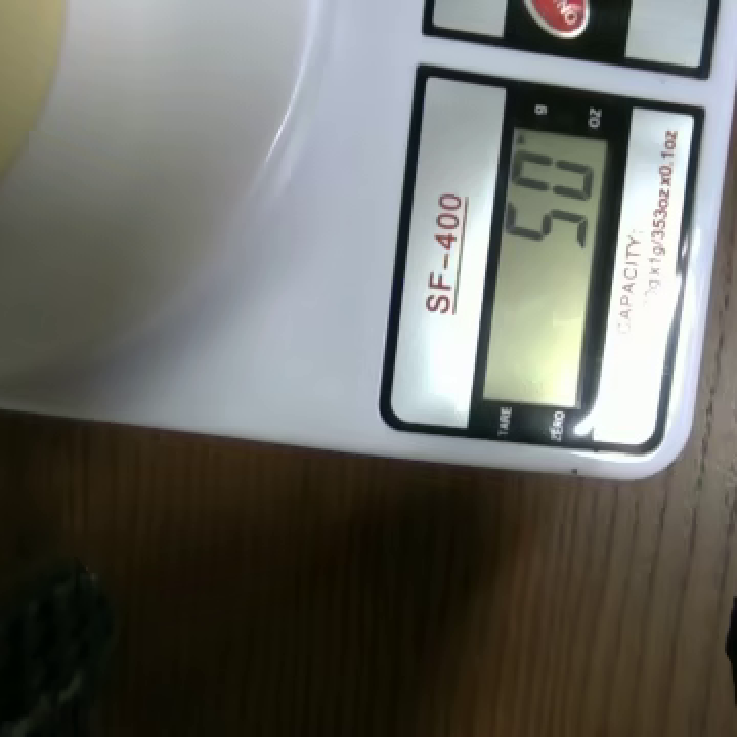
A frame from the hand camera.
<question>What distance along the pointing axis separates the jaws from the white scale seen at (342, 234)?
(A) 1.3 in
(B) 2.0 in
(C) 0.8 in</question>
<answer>(B) 2.0 in</answer>
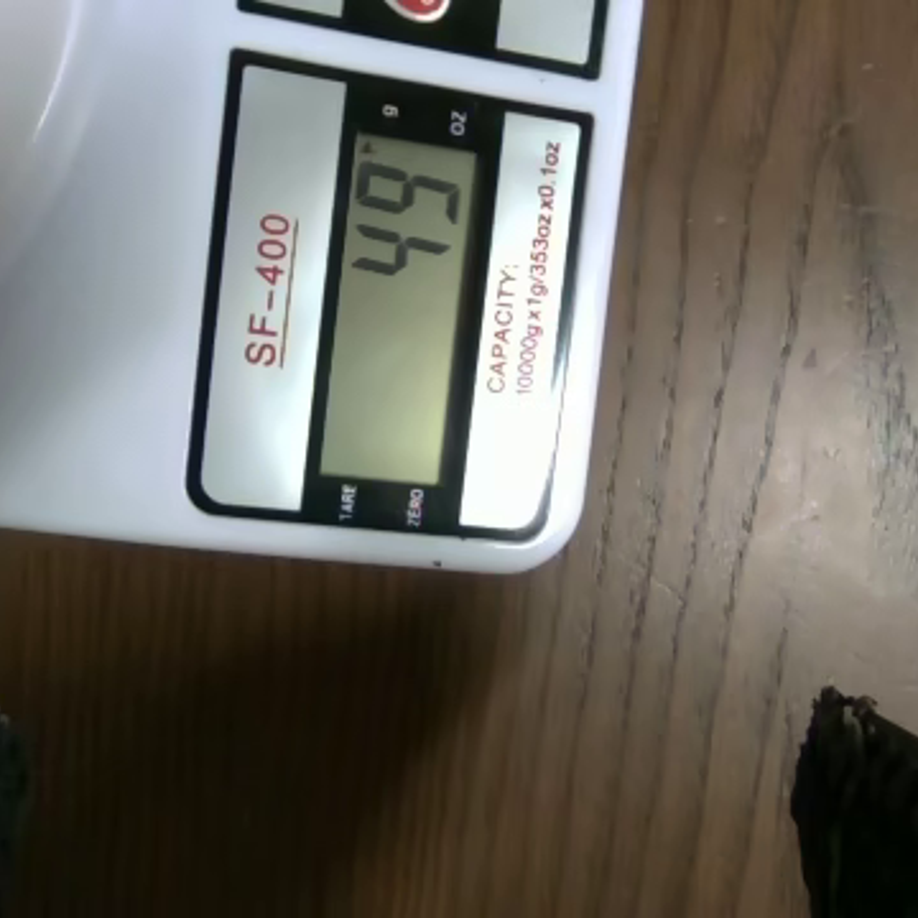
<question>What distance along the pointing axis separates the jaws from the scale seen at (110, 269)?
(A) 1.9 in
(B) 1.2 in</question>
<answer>(A) 1.9 in</answer>
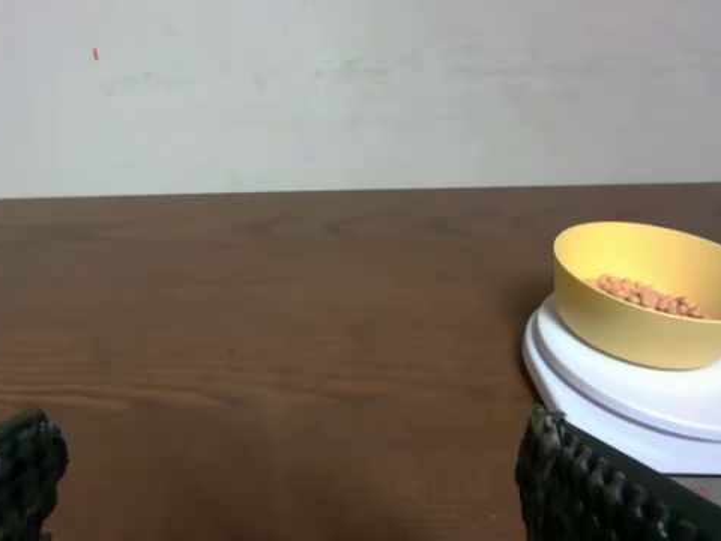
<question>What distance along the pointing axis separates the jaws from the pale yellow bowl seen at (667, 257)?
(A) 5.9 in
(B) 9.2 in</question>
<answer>(B) 9.2 in</answer>
